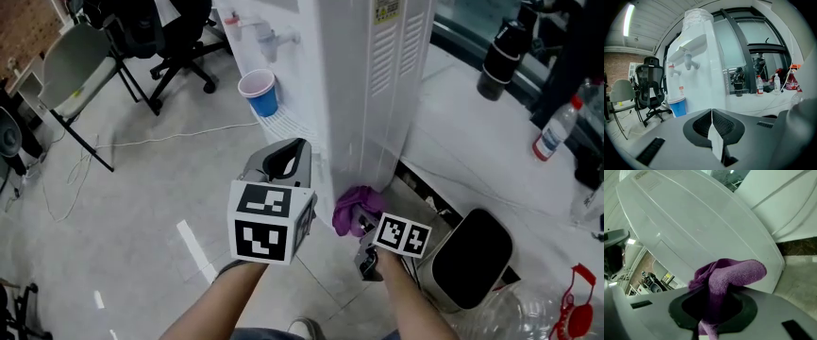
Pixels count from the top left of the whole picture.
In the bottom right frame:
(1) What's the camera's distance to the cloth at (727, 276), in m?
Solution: Close to 0.082 m.
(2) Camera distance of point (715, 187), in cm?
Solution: Roughly 14.5 cm.
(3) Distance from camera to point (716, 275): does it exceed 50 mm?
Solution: yes
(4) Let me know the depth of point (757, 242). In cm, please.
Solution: I'd estimate 19.7 cm.
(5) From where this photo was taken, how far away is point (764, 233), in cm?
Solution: Depth: 18.9 cm.
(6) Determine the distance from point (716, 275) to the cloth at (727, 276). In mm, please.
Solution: roughly 15 mm
